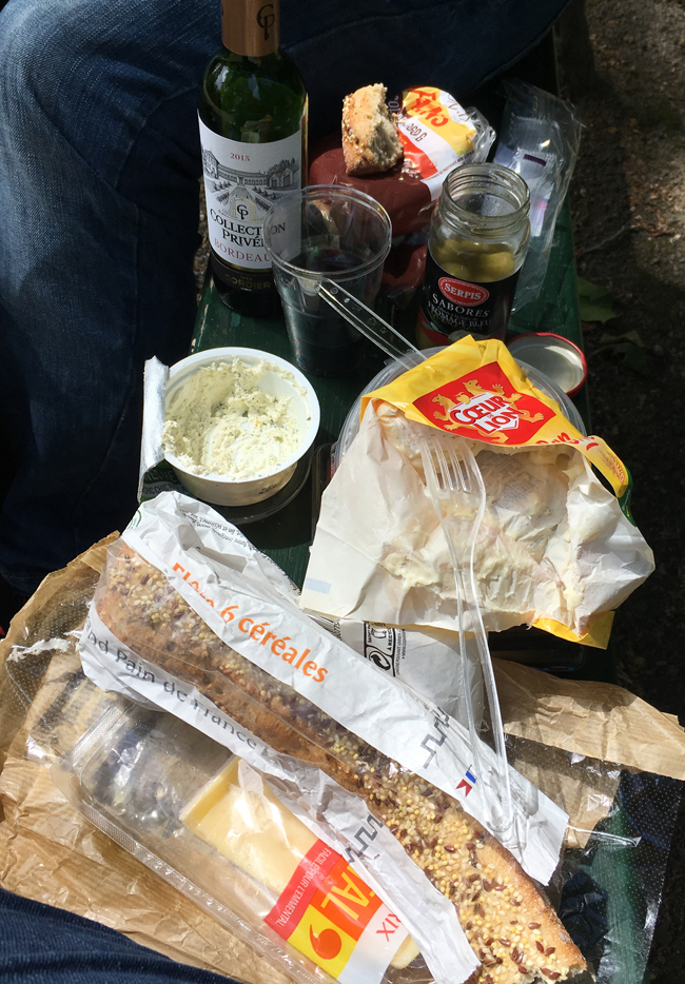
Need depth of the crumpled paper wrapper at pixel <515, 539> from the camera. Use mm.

Roughly 472 millimeters

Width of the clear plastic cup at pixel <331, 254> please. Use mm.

Roughly 61 millimeters

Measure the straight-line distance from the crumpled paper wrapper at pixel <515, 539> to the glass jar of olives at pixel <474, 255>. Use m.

Roughly 0.148 meters

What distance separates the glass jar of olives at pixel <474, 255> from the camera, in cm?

Roughly 50.7 centimeters

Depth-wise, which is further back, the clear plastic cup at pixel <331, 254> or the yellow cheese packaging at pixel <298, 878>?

The clear plastic cup

